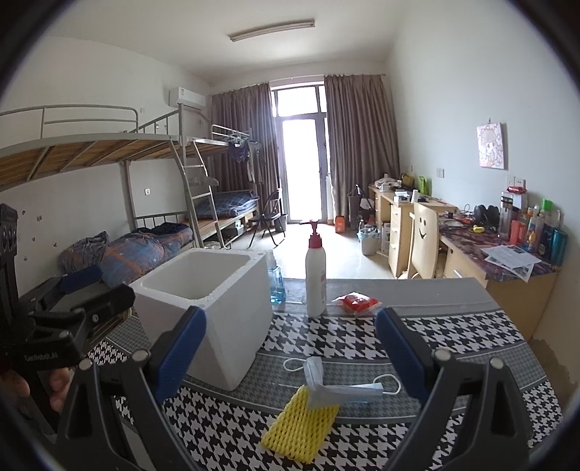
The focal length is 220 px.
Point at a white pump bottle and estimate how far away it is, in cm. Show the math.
Position in the image: (315, 272)
Endpoints: (315, 220), (315, 317)
Size in pixels = 317 - 220 = 97 px
Actual size ≈ 19.3 cm
Distance = focal length * actual size / size in pixels = 220 * 19.3 / 97 = 43.8 cm
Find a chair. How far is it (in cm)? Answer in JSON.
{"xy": [424, 239], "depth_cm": 103.8}
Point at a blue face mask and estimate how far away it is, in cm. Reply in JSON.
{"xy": [338, 395], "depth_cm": 21.1}
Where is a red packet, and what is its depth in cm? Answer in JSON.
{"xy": [359, 303], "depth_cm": 43.0}
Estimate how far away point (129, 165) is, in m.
2.04
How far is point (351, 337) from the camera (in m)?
0.37
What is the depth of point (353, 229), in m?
3.40
